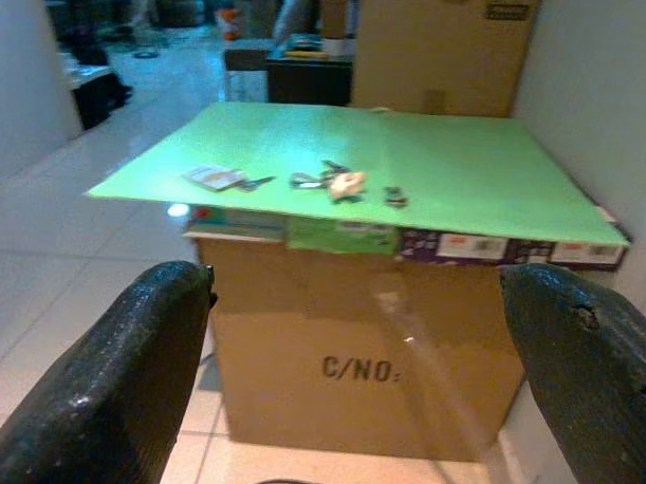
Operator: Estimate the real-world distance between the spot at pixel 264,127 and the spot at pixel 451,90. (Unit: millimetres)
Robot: 387
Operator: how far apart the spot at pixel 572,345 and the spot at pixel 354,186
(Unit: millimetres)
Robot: 433
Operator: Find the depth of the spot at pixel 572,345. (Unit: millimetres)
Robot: 74
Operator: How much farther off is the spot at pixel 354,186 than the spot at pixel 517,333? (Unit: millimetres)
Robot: 404
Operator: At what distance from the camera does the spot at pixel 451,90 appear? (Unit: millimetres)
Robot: 839
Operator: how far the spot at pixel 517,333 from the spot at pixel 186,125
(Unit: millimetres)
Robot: 734
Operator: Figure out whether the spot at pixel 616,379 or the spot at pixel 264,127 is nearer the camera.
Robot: spot at pixel 616,379
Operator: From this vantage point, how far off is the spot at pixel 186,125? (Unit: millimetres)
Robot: 736
